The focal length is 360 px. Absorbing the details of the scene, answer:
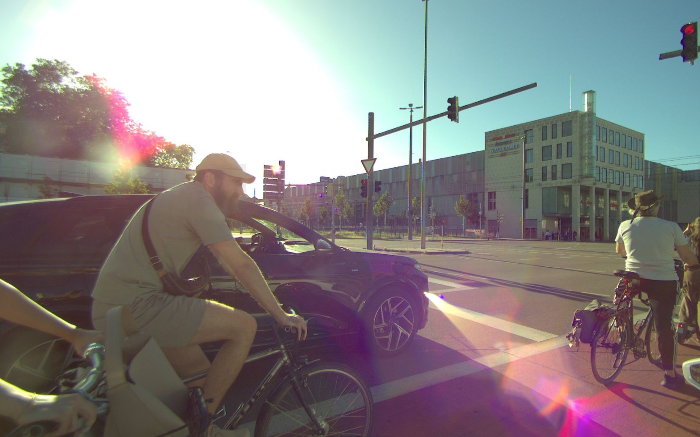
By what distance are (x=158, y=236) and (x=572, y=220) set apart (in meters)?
69.8

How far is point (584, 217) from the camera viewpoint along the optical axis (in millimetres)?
72735

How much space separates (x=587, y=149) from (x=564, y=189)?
25.9 feet

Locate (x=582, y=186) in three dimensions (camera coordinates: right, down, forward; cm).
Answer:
(4334, -625, 6765)

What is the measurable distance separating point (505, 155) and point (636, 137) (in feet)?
92.1

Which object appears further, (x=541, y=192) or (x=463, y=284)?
(x=541, y=192)

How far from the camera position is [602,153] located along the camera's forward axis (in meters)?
65.5

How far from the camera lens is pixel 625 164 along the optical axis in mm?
70411

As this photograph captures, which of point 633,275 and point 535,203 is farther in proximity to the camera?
point 535,203

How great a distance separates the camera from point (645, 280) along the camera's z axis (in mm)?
3459

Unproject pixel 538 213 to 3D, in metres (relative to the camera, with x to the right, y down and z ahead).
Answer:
(33.49, -1.24, 64.77)

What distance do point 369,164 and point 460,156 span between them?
67.7 meters

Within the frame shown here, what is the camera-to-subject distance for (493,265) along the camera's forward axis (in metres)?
12.0

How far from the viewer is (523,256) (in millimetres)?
15831

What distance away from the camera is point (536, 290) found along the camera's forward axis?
25.6 feet

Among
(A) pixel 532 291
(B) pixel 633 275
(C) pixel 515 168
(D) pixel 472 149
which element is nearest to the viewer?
(B) pixel 633 275

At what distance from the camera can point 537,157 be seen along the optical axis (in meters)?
65.2

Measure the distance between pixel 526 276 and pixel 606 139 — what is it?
71.9 m

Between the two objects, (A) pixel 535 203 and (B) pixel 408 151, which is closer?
(B) pixel 408 151

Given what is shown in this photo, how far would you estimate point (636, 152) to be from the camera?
7300 centimetres

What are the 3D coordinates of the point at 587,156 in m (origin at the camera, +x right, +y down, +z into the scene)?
(38.85, -10.23, 59.41)

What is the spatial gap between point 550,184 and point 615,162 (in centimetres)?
1646

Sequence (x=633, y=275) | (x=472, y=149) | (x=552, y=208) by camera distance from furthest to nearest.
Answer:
(x=472, y=149) > (x=552, y=208) > (x=633, y=275)
